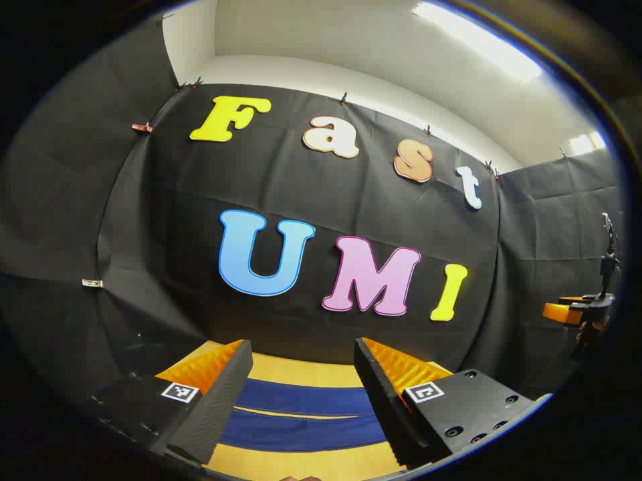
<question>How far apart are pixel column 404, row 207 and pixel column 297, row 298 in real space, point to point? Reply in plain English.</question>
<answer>That's roughly 54.5 cm.</answer>
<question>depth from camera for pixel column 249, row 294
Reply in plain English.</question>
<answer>Somewhere near 67.7 cm.</answer>
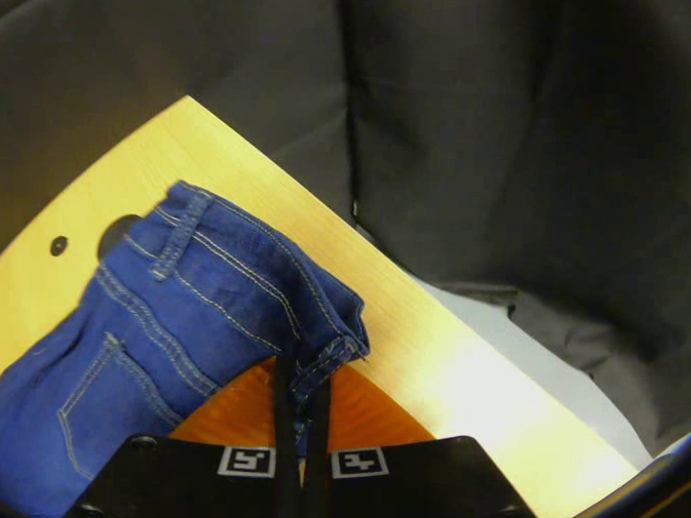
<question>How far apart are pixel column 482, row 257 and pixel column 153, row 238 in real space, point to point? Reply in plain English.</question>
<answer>That's roughly 54.7 cm.</answer>
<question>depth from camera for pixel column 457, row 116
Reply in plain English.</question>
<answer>Somewhere near 36.0 cm.</answer>
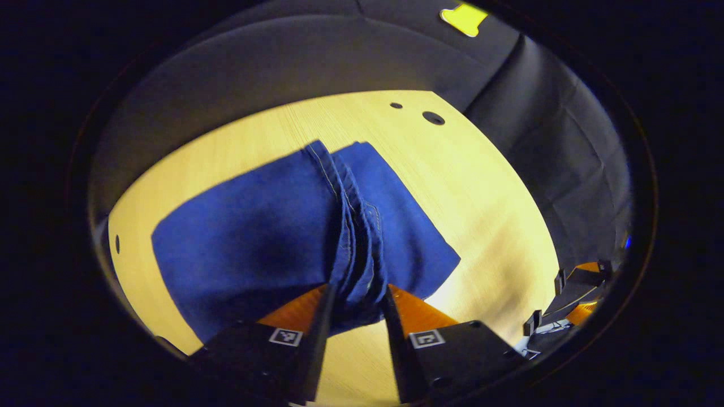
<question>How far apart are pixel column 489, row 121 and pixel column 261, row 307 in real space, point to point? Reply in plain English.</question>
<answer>That's roughly 85.5 cm.</answer>
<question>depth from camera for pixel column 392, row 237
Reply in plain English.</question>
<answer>Somewhere near 19.1 cm.</answer>
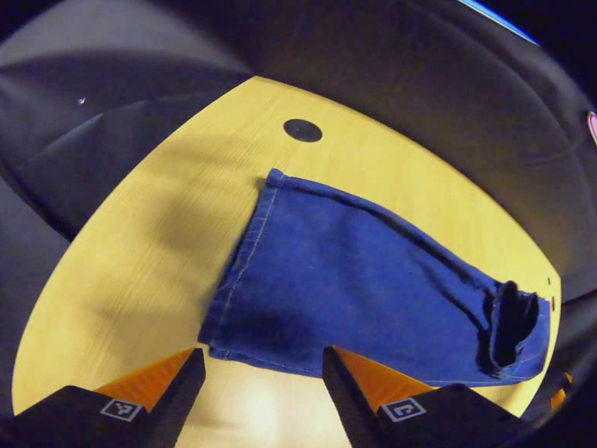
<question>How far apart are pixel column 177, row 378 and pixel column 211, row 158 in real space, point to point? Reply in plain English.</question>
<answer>That's roughly 23.6 cm.</answer>
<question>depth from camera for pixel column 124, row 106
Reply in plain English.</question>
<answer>Somewhere near 31.6 cm.</answer>
